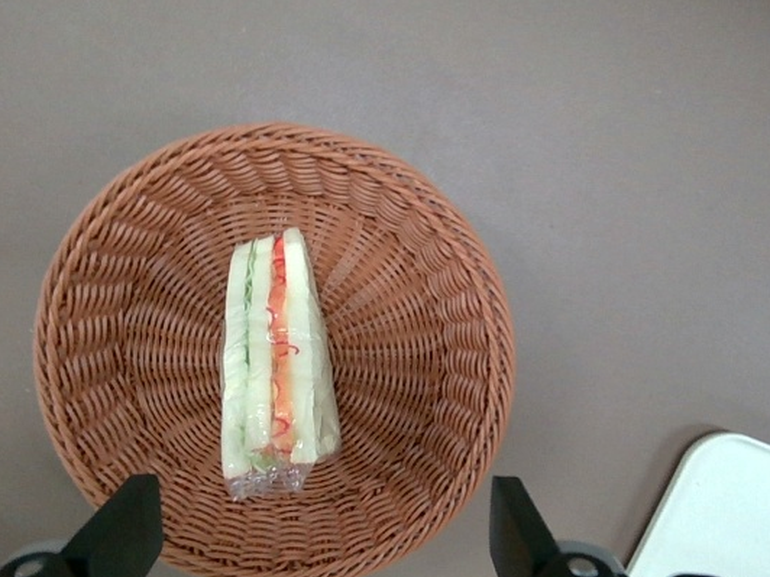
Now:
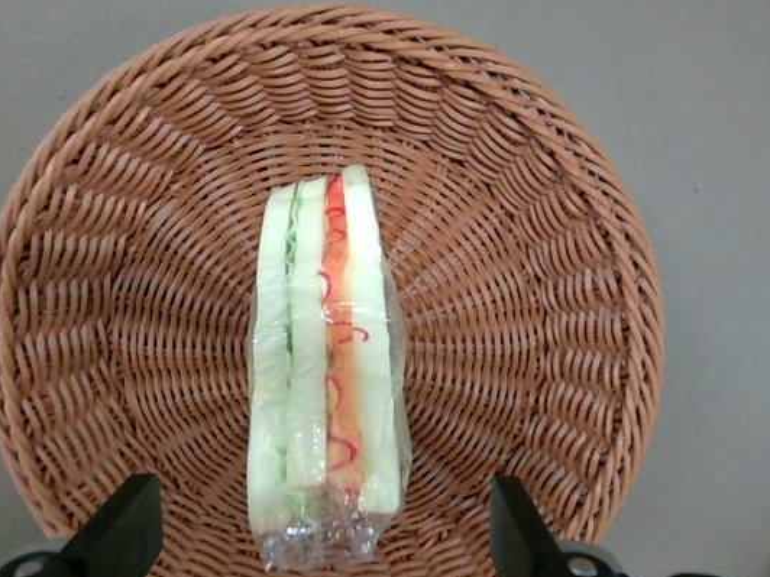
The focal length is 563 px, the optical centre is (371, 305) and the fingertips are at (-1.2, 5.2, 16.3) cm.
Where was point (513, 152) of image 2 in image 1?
[404, 213]
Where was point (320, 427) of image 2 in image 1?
[264, 411]
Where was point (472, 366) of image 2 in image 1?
[389, 365]
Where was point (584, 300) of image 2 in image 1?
[462, 314]
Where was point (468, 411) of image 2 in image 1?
[389, 398]
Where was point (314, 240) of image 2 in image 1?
[264, 285]
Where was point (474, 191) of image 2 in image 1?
[383, 238]
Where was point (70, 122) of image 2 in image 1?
[91, 210]
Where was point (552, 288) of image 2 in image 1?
[444, 306]
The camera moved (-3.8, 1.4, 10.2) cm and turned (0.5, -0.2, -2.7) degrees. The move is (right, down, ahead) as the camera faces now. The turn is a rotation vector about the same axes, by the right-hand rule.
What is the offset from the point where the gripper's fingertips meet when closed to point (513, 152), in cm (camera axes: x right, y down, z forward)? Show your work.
Match in image 1: (404, 213)
Lens distortion: small
Corrected for the turn = (404, 213) rotated by (-0.5, 0.2, 2.7) degrees = (410, 220)
Shift in x = 410 - 513 = -103 px
Pixels from centre = 410 - 371 = 39 px
Depth = (focal length * move right - pixels from centre * move ahead) / shift = (563 * (-3.8) - 39 * 10.2) / (-103) = (-2139.4 - 397.8) / (-103) = -2537.2 / (-103) = 24.6 cm
Right of the camera = (x - centre x) * depth / focal length = (513 - 371) * 24.6 / 563 = 6.2 cm
Down from the camera = (y - centre y) * depth / focal length = (152 - 305) * 24.6 / 563 = -6.7 cm
Offset = (right, down, depth) - fingertips = (6.2, -6.7, 24.6) - (-1.2, 5.2, 16.3) = (7.4, -11.9, 8.3) cm
If I closed now, would that point be between the fingertips? no
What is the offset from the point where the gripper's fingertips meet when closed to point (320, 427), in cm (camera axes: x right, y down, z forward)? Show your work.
Match in image 1: (264, 411)
Lens distortion: small
Corrected for the turn = (264, 411) rotated by (-0.5, 0.2, 2.7) degrees = (261, 411)
Shift in x = 261 - 320 = -59 px
Pixels from centre = 261 - 371 = -110 px
Depth = (focal length * move right - pixels from centre * move ahead) / shift = (563 * (-3.8) - (-110) * 10.2) / (-59) = (-2139.4 - (-1122)) / (-59) = -1017.4 / (-59) = 17.2 cm
Right of the camera = (x - centre x) * depth / focal length = (320 - 371) * 17.2 / 563 = -1.6 cm
Down from the camera = (y - centre y) * depth / focal length = (427 - 305) * 17.2 / 563 = 3.7 cm
Offset = (right, down, depth) - fingertips = (-1.6, 3.7, 17.2) - (-1.2, 5.2, 16.3) = (-0.4, -1.5, 0.9) cm
If I closed now, would that point be between the fingertips? maybe
